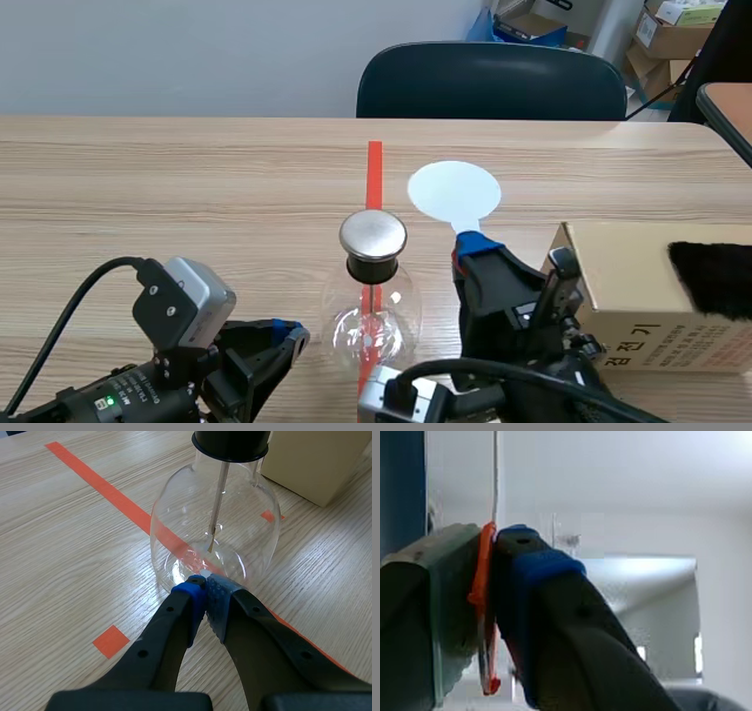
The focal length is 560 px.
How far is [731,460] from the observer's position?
7.157 ft

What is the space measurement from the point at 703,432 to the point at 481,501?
1.135m

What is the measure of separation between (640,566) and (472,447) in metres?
1.109

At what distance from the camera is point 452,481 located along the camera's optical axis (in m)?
2.429

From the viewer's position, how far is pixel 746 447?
2.066m

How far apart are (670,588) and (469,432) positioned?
1453mm

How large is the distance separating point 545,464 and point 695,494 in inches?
28.46

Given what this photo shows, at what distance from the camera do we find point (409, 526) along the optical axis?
2.032 feet

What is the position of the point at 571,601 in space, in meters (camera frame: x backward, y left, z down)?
(-0.092, -0.001, 0.005)

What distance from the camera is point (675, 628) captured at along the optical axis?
2.922m

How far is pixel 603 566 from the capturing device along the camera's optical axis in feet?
9.247

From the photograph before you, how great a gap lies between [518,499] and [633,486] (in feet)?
1.795

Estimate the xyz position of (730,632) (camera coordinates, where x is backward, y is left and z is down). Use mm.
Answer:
(-2724, -775, 290)

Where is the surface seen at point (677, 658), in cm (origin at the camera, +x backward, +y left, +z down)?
(-288.6, -56.0, 43.6)

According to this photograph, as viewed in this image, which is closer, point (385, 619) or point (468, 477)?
point (385, 619)

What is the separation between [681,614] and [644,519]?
516mm

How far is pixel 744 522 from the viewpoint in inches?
111.02

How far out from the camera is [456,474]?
2.357 m

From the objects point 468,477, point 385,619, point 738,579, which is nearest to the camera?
point 385,619

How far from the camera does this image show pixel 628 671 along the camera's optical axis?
7.6 centimetres

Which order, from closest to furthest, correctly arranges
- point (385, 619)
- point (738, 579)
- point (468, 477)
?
point (385, 619) → point (468, 477) → point (738, 579)

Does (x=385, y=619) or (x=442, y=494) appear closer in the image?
(x=385, y=619)

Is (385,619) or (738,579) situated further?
(738,579)
